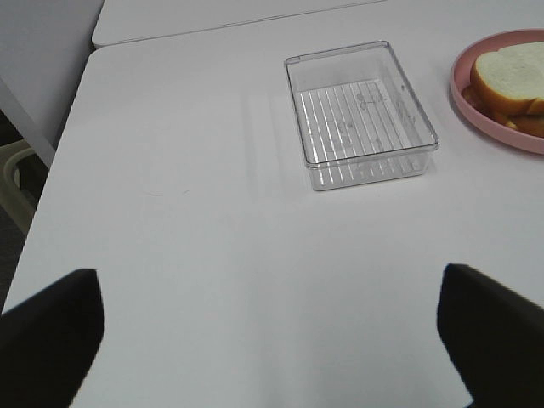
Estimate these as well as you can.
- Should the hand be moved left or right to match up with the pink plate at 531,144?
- I'm going with right.
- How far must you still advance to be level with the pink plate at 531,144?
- 12.3 inches or so.
